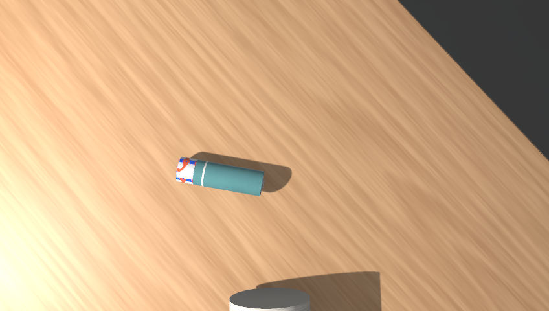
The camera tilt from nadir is 4°.
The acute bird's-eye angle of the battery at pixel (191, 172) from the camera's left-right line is 10°.
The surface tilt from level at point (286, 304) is 89°.
